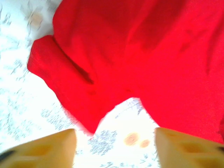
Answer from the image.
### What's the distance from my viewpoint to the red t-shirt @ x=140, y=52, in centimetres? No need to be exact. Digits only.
20

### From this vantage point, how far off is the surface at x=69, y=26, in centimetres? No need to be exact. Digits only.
16

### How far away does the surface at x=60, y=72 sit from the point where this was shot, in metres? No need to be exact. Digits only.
0.17

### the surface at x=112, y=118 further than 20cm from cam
Yep

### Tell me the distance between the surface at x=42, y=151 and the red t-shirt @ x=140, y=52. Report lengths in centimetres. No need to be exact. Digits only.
17

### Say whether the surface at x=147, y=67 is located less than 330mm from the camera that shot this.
Yep

